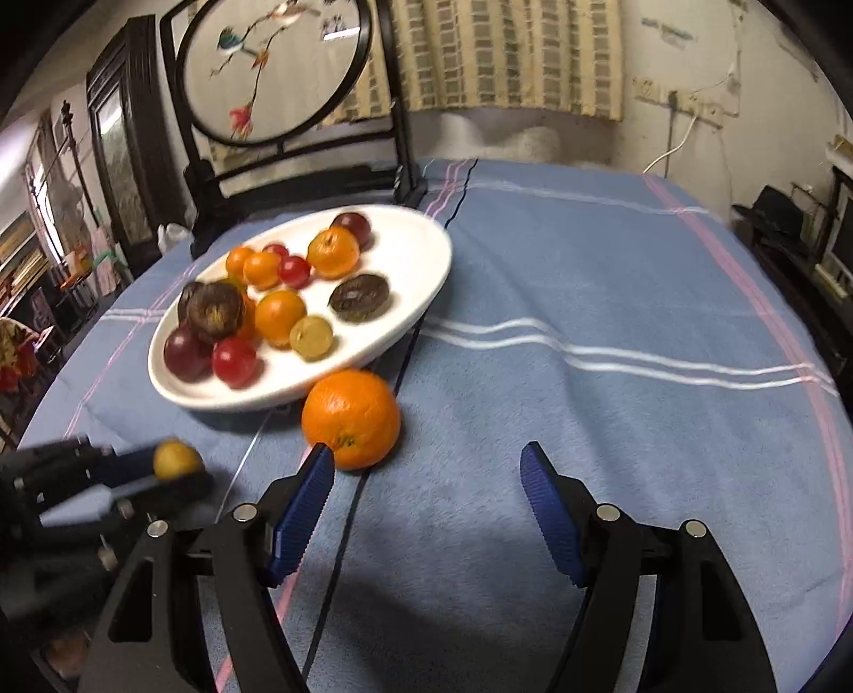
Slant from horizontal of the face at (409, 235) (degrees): 43
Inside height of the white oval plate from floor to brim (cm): 3.2
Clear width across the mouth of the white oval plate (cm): 24.4
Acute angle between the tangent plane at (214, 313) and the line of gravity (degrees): 40
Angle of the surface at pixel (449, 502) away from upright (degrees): 90
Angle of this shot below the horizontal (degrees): 44
